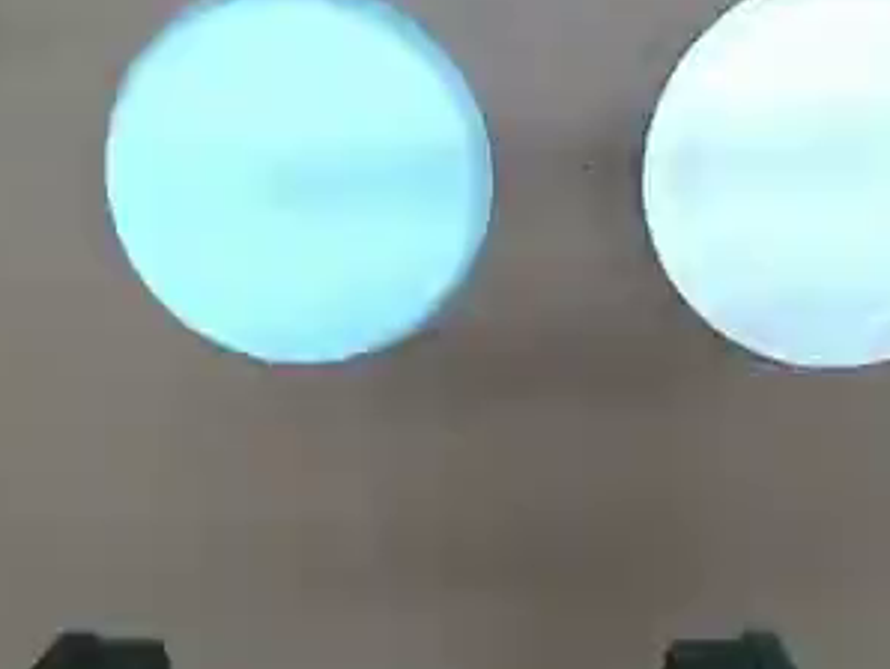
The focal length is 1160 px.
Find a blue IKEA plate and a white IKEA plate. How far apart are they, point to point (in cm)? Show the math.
Blue IKEA plate: at (303, 168), depth ~ 51.4 cm
White IKEA plate: at (849, 168), depth ~ 52.2 cm
Offset across the image ~ 24.6 cm
Depth offset = 52.2 - 51.4 = 0.8 cm
Straight-line distance = sqrt(offset across the image**2 + depth offset**2) = sqrt(24.6**2 + 0.8**2) = 24.6 cm
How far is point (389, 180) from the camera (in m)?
0.515
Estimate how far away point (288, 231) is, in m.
0.521
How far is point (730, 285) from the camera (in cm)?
53.6
